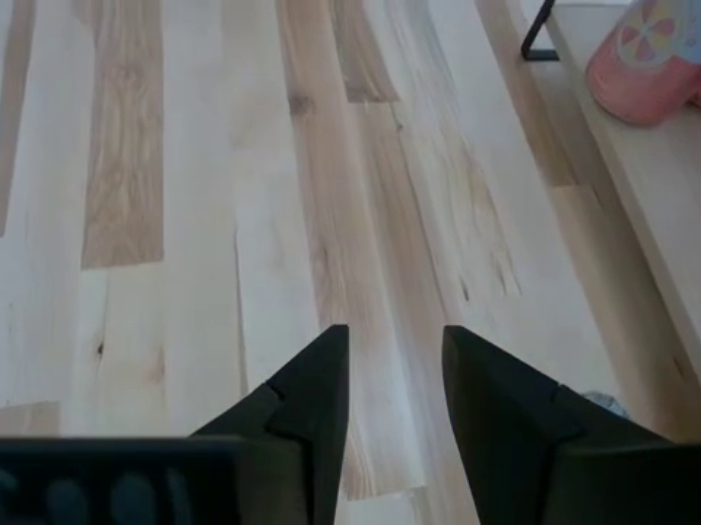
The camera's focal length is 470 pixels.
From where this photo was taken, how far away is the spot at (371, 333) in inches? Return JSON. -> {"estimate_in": 11.1}
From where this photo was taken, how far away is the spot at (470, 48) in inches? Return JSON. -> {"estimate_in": 15.5}
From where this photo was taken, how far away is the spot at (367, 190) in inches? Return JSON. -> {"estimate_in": 12.8}
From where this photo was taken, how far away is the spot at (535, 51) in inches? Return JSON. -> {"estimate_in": 15.6}
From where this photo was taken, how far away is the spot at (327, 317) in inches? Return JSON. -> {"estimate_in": 11.2}
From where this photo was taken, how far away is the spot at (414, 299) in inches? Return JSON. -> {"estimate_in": 11.6}
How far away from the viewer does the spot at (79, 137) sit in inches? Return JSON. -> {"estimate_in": 12.5}
